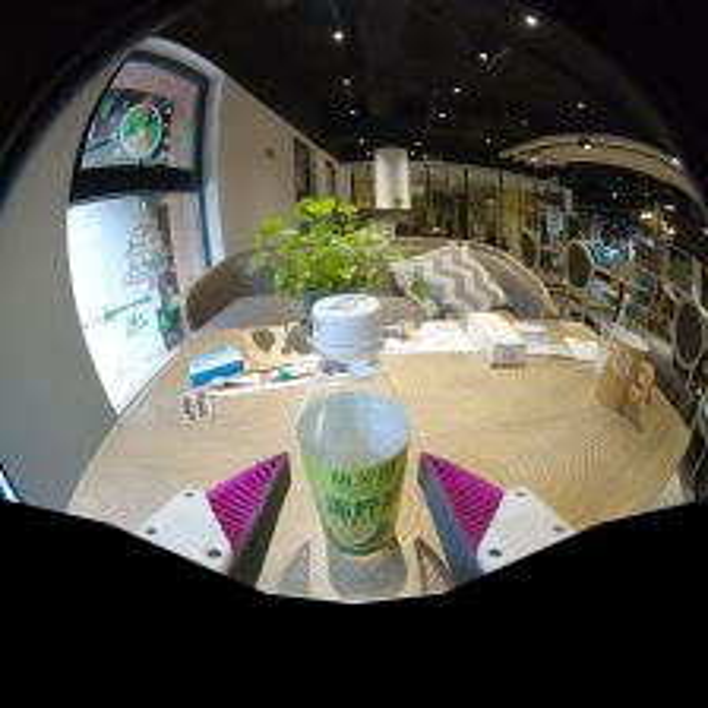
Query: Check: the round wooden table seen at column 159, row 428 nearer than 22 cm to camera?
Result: No
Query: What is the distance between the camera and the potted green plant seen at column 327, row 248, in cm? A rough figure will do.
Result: That's 48 cm.
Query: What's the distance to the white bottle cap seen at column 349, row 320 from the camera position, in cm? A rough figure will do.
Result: It's 11 cm away.
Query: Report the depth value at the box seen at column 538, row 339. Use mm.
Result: About 544 mm.
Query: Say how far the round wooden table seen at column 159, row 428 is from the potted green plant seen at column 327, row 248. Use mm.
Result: roughly 428 mm
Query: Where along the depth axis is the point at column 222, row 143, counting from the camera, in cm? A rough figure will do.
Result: The point at column 222, row 143 sits about 131 cm away.
